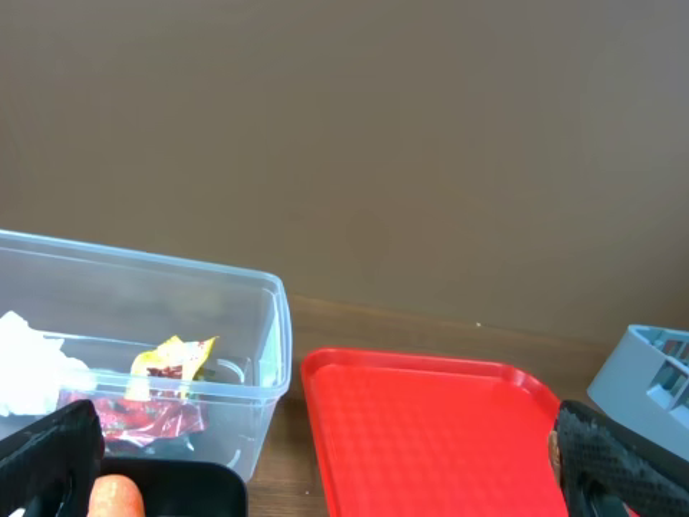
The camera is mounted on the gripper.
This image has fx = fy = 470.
Behind the spot at (10,404), at a greater camera distance, sits the spot at (269,262), by 13.9 inches.
The depth of the spot at (538,312) is 28.3 inches.
Looking at the spot at (447,188) and the spot at (672,431), what sits nearer the lens is the spot at (672,431).
The estimated depth of the spot at (280,23) from the camera is 20.3 inches.
Seen from the camera, the spot at (536,42) lies at a depth of 22.1 inches.
